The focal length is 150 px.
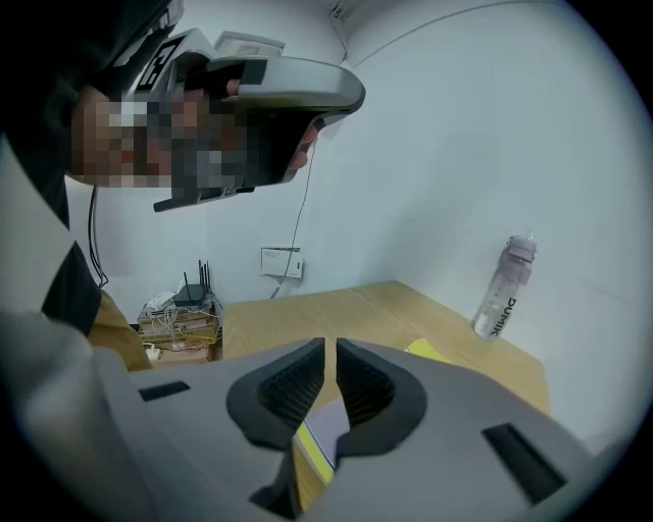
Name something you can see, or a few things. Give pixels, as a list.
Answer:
- bottle [505,285]
- book [316,435]

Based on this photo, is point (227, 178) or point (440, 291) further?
point (440, 291)

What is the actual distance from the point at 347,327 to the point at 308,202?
3.187ft

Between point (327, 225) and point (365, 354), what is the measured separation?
1.014 metres

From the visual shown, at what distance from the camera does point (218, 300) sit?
1007mm

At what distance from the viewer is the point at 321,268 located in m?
1.126

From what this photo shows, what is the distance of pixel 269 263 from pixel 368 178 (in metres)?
0.854

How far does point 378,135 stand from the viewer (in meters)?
0.633

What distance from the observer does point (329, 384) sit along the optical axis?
0.183 m

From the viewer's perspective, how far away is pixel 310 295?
0.415m

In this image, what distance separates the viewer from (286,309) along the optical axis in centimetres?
33.6

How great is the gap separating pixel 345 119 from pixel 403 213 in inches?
32.03

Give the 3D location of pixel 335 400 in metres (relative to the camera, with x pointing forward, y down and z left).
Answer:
(0.158, 0.178, -0.008)

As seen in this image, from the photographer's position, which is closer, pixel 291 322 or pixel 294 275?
pixel 291 322

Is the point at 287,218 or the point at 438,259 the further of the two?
the point at 287,218

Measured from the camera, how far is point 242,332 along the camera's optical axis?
24.2 cm

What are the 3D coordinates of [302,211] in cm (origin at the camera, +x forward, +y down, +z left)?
(107.9, -36.0, 18.9)

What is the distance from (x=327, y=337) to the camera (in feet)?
0.898
